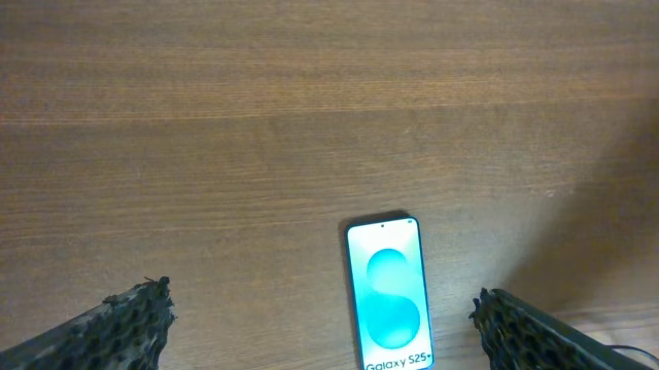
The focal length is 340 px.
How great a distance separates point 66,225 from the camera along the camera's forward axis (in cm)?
29.0

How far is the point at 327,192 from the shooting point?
0.33 meters

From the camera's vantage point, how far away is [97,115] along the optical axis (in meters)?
0.29

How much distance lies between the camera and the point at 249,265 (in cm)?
31.7

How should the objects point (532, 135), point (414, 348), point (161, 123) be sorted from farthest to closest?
1. point (532, 135)
2. point (414, 348)
3. point (161, 123)

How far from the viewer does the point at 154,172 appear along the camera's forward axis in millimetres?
303

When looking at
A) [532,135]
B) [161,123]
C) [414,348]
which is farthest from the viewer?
[532,135]

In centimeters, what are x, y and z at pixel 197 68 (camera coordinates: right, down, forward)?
(-12.3, -10.9, 30.8)

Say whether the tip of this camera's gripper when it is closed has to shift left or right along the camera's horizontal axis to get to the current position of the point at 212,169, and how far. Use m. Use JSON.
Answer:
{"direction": "left", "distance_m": 0.108}

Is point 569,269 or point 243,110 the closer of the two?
point 243,110

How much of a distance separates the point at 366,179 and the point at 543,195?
0.676 feet

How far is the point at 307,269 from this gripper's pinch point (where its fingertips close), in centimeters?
23.7

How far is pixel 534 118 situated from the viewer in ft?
1.21

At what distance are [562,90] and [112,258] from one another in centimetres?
49.6

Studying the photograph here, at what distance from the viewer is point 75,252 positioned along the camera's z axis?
292 millimetres

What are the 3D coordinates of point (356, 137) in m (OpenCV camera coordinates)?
(0.027, -0.048, 0.334)

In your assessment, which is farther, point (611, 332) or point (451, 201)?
point (611, 332)

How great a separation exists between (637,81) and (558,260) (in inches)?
9.22

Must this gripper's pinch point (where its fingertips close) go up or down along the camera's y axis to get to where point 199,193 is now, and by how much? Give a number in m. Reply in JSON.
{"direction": "up", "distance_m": 0.026}

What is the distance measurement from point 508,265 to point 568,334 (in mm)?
333

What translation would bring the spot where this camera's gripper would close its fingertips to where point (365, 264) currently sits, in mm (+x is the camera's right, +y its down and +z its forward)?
(35, 43, 231)

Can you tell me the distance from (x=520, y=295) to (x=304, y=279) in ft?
0.79

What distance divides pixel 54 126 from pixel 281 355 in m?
0.29

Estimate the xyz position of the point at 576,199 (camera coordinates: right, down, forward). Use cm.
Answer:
(28.1, 1.6, 37.8)

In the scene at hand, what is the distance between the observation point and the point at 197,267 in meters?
0.31

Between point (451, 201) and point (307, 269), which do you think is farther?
point (451, 201)

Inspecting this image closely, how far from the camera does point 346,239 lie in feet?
1.08
